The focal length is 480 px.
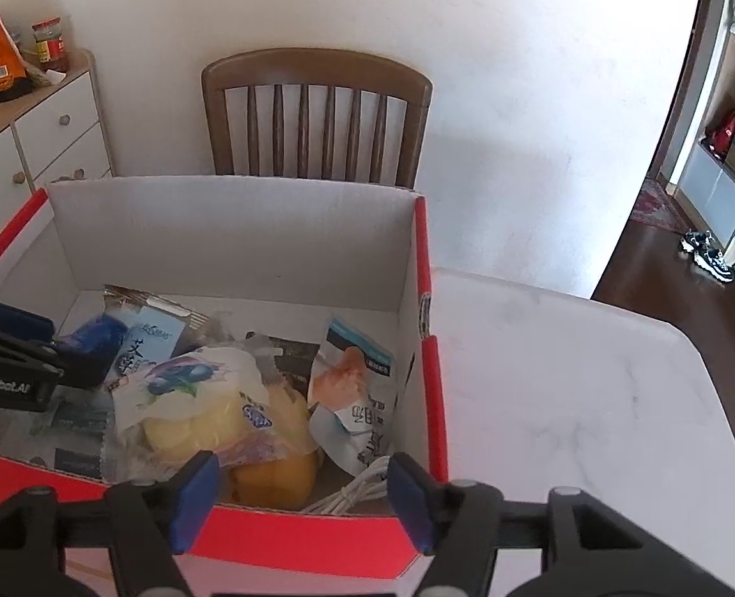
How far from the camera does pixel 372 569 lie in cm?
20.6

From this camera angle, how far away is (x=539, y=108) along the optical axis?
36.16 inches

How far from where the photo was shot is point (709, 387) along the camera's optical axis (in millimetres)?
358

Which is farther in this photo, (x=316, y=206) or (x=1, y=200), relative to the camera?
(x=1, y=200)

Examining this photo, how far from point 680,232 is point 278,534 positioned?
2632mm

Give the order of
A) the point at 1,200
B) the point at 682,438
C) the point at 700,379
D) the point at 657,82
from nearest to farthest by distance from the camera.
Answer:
the point at 682,438 < the point at 700,379 < the point at 1,200 < the point at 657,82

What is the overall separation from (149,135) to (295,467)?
3.364ft

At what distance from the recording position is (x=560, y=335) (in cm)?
37.8

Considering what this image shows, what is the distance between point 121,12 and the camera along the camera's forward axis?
0.78m

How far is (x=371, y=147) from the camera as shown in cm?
97.3

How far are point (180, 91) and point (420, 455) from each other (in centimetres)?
99.9

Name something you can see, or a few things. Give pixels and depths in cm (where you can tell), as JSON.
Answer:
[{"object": "white sideboard", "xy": [15, 146], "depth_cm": 65.7}, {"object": "blueberry bread bag", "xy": [201, 388], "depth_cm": 19.9}, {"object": "wooden chair", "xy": [316, 107], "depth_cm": 94.5}, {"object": "white cable", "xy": [354, 488]}, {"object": "marble tabletop", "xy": [571, 401], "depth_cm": 33.1}]

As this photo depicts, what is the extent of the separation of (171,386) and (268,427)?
4.8 centimetres

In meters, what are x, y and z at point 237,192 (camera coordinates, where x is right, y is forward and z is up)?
(-0.084, 0.302, 0.072)

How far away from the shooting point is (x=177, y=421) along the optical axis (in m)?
0.19

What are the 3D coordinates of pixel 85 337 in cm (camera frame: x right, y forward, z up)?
(-15.4, 22.9, -1.8)

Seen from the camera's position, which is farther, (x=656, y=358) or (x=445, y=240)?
(x=445, y=240)

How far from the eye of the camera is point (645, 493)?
0.28 m
